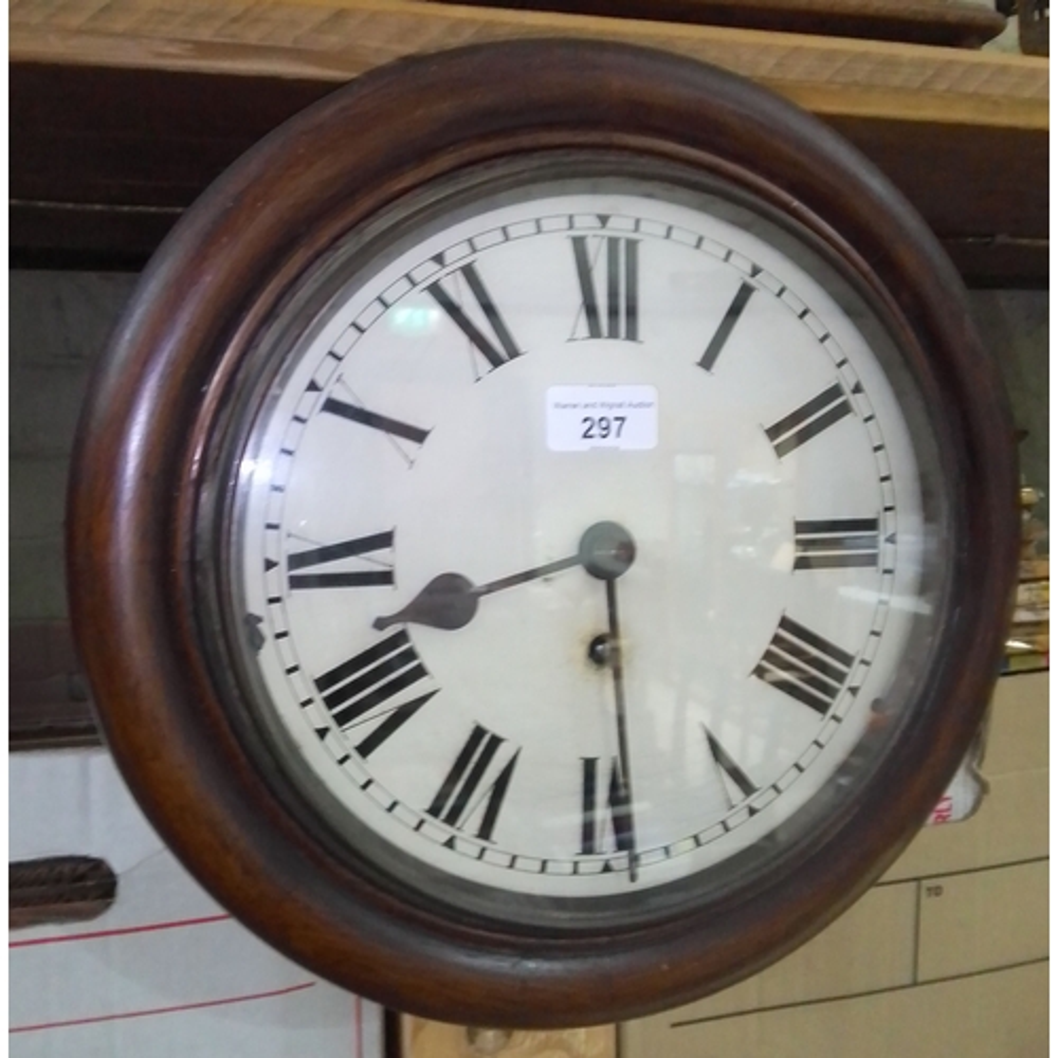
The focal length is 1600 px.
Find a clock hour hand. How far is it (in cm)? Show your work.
Position in the image: (464, 593)
Edges: (375, 625), (633, 542)
Span in the image = √((633 - 375)² + (625 - 542)²) = 271 px
Real span ≈ 10.9 cm
Depth = focal length · real span / span in the image = 1600 · 10.9 / 271 = 64.4 cm
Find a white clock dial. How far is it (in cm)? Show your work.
Position in the image: (580, 542)
Edges: (409, 879), (745, 212)
Span in the image = √((745 - 409)² + (879 - 212)²) = 747 px
Real span ≈ 30.5 cm
Depth = focal length · real span / span in the image = 1600 · 30.5 / 747 = 65.3 cm
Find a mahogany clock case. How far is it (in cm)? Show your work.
Position in the image: (206, 430)
Edges: (400, 1006), (595, 49)
Span in the image = √((595 - 400)² + (1006 - 49)²) = 977 px
Real span ≈ 37.3 cm
Depth = focal length · real span / span in the image = 1600 · 37.3 / 977 = 61.1 cm
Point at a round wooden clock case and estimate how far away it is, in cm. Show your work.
Position in the image: (544, 532)
Edges: (434, 1014), (654, 58)
Span in the image = √((654 - 434)² + (1014 - 58)²) = 981 px
Real span ≈ 39.4 cm
Depth = focal length · real span / span in the image = 1600 · 39.4 / 981 = 64.3 cm
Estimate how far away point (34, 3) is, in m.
0.60
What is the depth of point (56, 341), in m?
0.94
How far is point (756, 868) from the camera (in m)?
0.66
